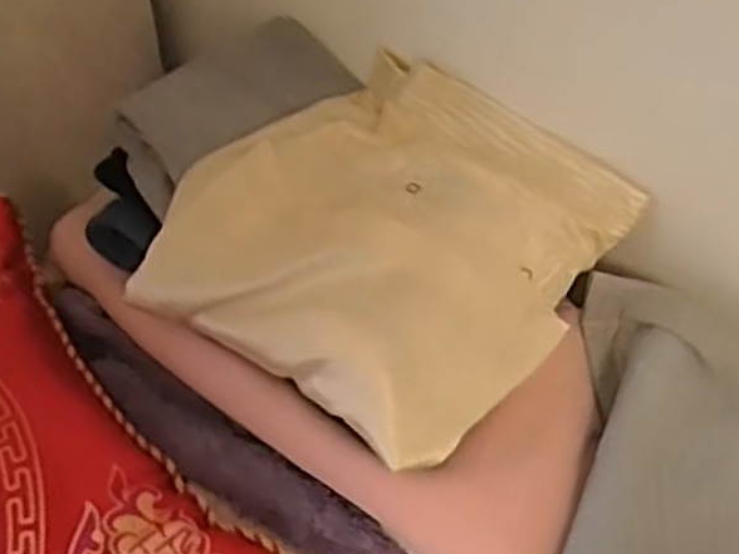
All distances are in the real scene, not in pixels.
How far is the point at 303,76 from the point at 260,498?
0.310m

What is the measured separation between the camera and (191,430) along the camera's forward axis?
2.122 feet

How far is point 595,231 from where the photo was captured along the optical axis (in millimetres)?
630

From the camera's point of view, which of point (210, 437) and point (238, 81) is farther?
point (238, 81)

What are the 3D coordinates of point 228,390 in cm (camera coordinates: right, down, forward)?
(-9.2, 7.3, 62.4)

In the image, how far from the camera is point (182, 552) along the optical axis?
0.523 m

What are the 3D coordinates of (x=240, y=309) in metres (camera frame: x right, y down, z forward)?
(-0.079, 0.020, 0.592)

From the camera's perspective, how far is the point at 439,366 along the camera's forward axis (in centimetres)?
54.7

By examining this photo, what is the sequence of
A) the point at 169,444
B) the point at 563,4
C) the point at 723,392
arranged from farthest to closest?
the point at 563,4 → the point at 169,444 → the point at 723,392

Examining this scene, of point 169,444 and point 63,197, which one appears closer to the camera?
point 169,444

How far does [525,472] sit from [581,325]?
12.4cm

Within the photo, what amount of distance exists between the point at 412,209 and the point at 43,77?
1.131 feet

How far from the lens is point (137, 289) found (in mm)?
589

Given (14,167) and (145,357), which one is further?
(14,167)

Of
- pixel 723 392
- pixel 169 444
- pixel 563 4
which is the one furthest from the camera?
pixel 563 4

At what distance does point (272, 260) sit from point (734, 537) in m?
0.310

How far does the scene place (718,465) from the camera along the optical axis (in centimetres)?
55.7

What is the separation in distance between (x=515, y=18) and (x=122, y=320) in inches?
14.91

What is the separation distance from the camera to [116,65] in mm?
807

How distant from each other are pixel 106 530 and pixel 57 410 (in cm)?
9.5

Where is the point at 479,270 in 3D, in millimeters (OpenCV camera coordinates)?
(66, -4, 573)

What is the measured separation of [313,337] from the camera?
0.571m

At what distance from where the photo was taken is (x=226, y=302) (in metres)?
0.588
